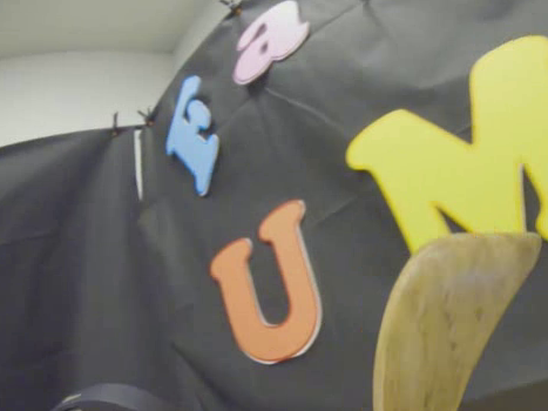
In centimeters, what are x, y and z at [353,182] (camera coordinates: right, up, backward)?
(12.5, 4.3, -61.3)

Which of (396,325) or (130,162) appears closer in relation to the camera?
(396,325)

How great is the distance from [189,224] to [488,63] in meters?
0.774

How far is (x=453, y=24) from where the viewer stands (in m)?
0.511

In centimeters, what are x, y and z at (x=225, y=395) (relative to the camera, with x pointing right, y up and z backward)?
(-14.5, -48.6, -82.0)

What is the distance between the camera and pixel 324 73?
700 mm

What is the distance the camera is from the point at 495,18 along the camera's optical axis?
0.457 metres

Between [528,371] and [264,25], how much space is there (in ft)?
3.275

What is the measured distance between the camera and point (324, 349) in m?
0.612

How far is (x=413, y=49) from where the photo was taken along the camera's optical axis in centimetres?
55.8

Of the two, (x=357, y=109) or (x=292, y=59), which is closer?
(x=357, y=109)

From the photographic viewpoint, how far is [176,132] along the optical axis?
1122 mm

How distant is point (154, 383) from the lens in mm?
871

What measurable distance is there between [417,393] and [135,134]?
4.755ft

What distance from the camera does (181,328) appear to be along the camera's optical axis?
37.50 inches

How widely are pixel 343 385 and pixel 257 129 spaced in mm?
602

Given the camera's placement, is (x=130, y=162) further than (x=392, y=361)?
Yes

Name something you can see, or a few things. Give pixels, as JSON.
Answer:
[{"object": "wooden spoon", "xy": [437, 361]}]
